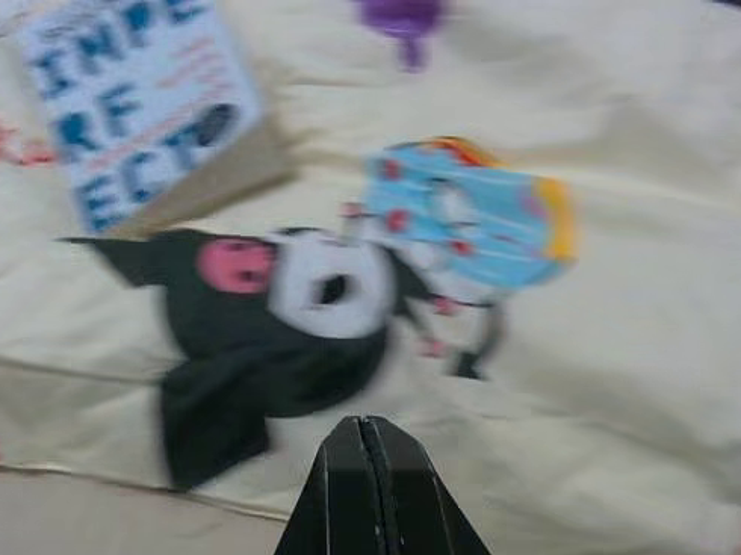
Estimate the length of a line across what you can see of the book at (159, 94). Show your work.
Physical size ≈ 13.8 cm
Edges: (54, 133), (244, 63)
Size in the image = √((244 − 54)² + (133 − 63)²) = 202 px
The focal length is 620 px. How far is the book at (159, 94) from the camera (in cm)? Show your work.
Distance from the camera = focal length × physical size / size in the image = 620 × 13.8 / 202 = 42.4 cm
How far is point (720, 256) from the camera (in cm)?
32.9
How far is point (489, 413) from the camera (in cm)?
31.3
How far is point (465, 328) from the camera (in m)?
0.320
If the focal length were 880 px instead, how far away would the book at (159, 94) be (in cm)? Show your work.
Distance from the camera = focal length × physical size / size in the image = 880 × 13.8 / 202 = 60.1 cm
